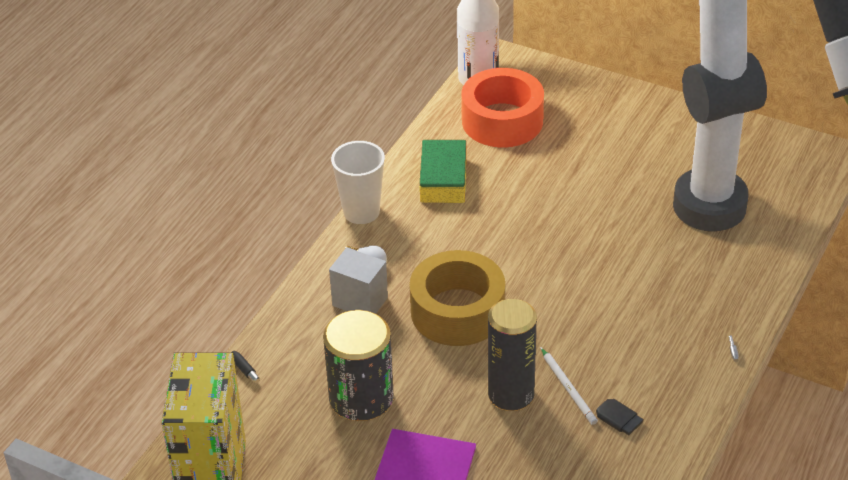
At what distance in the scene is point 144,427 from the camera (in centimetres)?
273.3

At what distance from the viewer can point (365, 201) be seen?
214.4 centimetres

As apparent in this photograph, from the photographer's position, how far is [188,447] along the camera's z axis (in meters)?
1.776

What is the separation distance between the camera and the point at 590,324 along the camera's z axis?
6.687 feet

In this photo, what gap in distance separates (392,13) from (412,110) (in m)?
0.319

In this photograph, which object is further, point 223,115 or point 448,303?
point 223,115

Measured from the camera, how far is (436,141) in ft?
7.339

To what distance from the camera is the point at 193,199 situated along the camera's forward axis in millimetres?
3126

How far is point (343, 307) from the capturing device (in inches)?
81.20

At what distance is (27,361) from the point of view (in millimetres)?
2844

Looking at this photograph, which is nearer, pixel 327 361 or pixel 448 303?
pixel 327 361

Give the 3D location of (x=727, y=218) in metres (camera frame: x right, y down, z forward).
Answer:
(0.377, -0.027, 2.133)

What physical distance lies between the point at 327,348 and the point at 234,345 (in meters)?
0.192

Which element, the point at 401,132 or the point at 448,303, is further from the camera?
the point at 401,132

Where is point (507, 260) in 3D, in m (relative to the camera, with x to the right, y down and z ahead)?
(0.103, 0.025, 2.121)

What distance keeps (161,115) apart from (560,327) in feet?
4.835

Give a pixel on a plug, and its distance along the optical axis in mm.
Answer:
[619,416], 1920 mm

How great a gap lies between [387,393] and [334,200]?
48.04 inches
